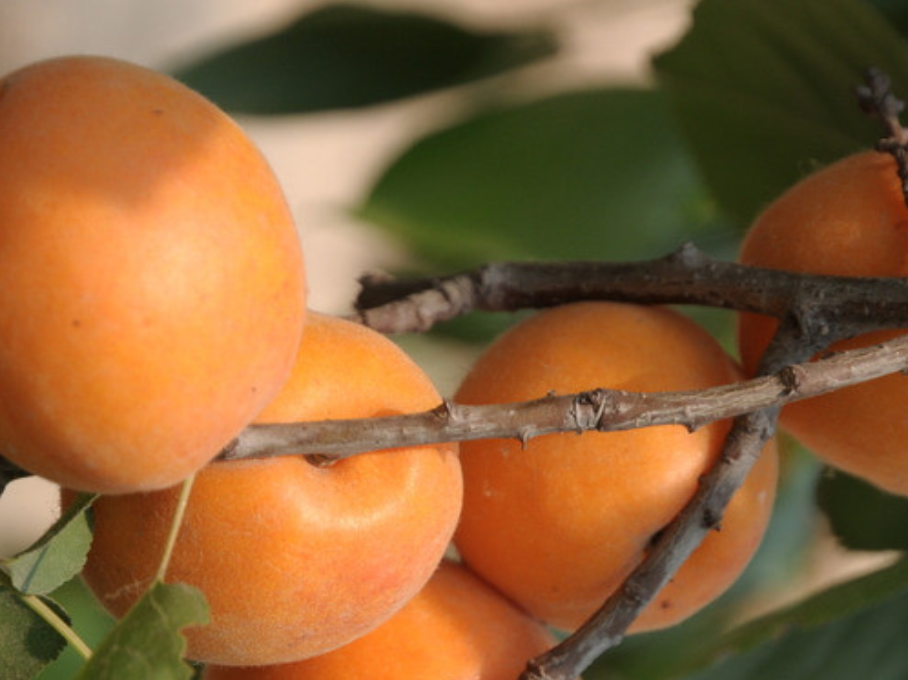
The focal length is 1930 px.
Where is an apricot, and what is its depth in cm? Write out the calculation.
Location: (99, 274)
Edges: (17, 72), (188, 474)
Span in pixels = √((188 - 17)² + (474 - 72)²) = 437 px
Physical span ≈ 4.8 cm
Distance = focal length × physical span / span in pixels = 1930 × 4.8 / 437 = 21.2 cm
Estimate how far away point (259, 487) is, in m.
0.236
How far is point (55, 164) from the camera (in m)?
0.209
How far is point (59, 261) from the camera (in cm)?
20.7
